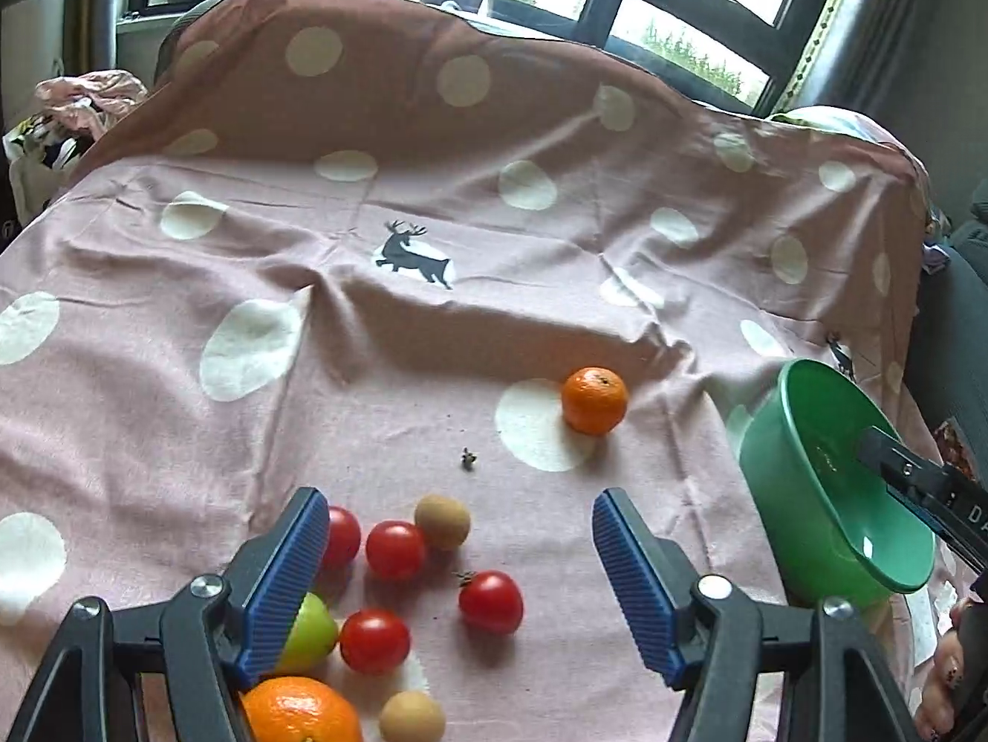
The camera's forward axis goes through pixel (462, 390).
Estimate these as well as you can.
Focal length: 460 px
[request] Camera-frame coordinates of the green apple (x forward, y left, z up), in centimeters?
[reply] 14.4, 5.7, -9.4
